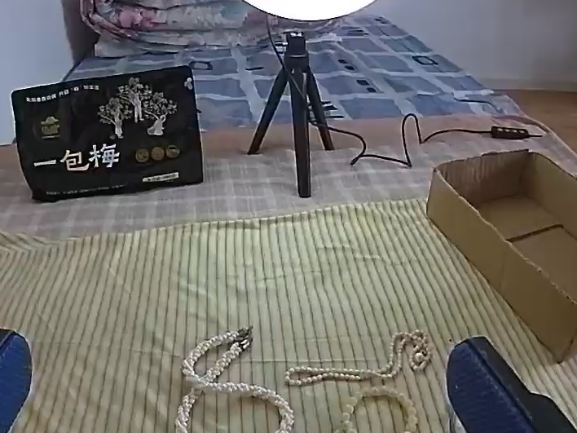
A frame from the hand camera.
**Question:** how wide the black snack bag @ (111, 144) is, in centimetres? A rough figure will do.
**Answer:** 15

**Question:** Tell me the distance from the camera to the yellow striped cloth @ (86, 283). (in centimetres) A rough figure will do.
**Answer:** 48

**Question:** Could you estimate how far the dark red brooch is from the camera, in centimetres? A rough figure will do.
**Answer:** not in view

